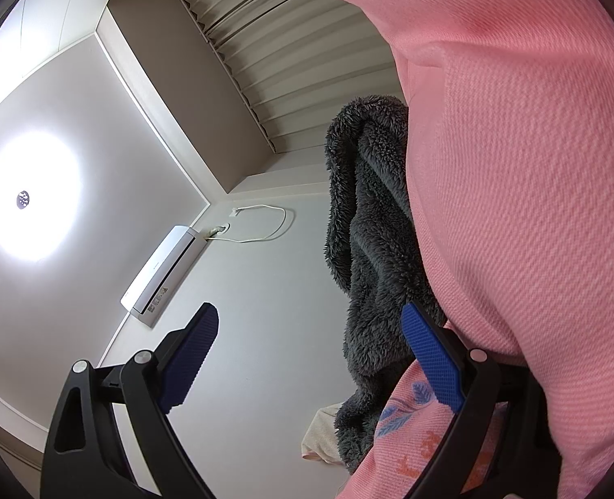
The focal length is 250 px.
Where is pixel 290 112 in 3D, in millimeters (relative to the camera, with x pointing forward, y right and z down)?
(1890, -142, -1159)

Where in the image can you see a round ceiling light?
[30,195]

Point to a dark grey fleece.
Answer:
(368, 233)

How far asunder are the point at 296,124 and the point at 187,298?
5.472 ft

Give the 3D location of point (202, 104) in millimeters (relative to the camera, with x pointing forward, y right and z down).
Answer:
(1735, -902, -1230)

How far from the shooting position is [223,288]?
1.528 m

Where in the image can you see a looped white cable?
(266, 233)

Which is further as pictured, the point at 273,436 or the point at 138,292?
the point at 138,292

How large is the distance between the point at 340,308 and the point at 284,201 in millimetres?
1022

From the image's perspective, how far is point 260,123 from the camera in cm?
212.6

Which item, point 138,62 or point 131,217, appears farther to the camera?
point 131,217

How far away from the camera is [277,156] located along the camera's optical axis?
2287mm

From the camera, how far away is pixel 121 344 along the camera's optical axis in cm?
159.8

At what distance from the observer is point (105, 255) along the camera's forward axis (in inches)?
67.22

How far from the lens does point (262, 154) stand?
2337 millimetres

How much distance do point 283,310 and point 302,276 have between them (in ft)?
0.699

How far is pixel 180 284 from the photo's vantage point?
1739mm

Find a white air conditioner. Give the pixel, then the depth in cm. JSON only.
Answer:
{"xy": [161, 277], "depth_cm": 164.7}

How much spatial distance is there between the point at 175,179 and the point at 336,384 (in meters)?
2.222

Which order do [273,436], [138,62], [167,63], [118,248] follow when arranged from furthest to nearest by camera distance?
[118,248] > [167,63] > [138,62] > [273,436]

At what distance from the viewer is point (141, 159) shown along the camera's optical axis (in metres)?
1.812
